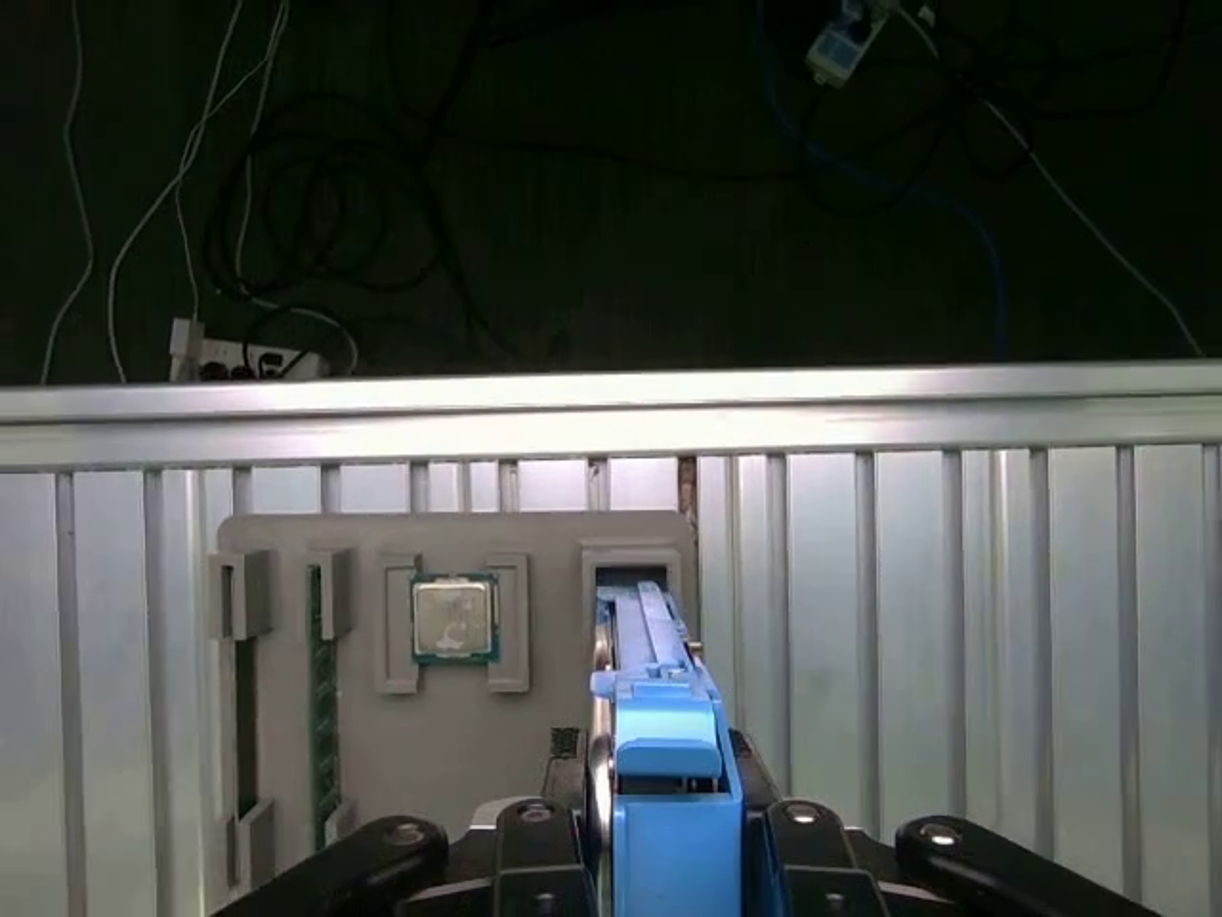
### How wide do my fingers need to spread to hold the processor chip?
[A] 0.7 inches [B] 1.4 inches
[B] 1.4 inches

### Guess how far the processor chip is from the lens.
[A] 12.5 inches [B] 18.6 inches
[A] 12.5 inches

